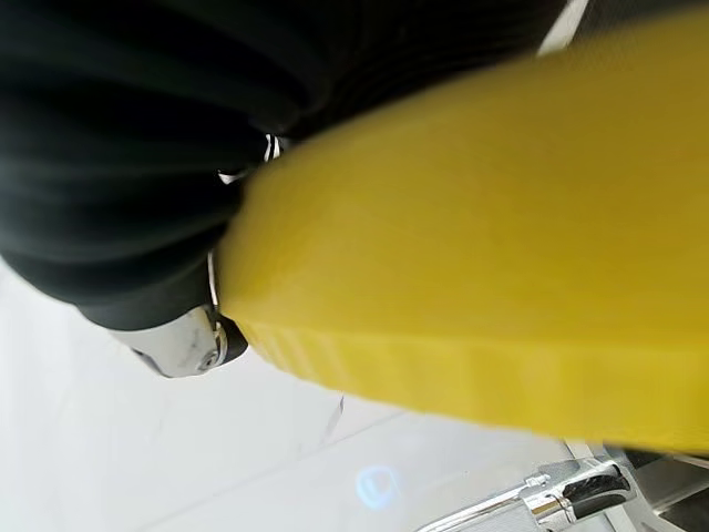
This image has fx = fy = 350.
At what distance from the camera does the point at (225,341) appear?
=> 0.099m
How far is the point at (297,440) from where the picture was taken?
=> 0.579m
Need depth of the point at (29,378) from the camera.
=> 0.719m
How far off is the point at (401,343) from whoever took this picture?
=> 0.062m
